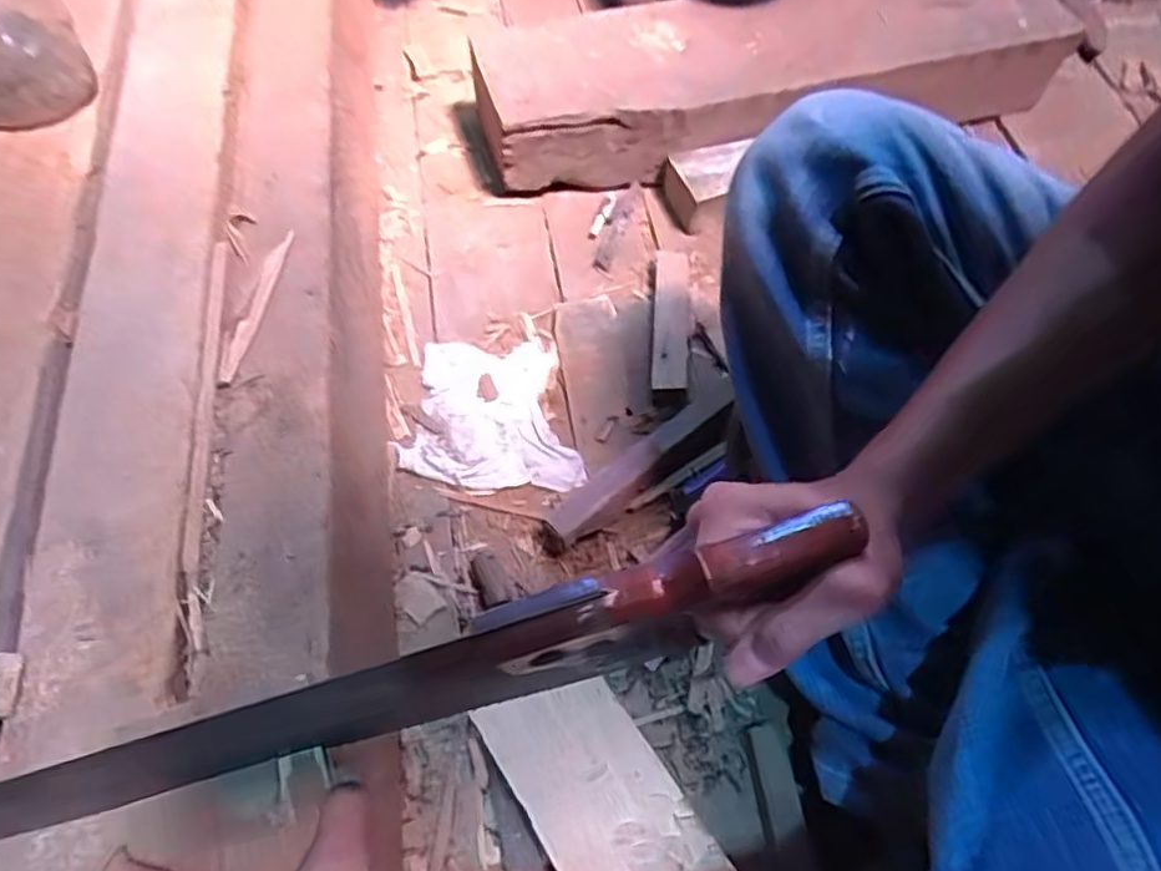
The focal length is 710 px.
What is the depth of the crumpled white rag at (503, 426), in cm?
55.7
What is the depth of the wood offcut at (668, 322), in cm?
59.4
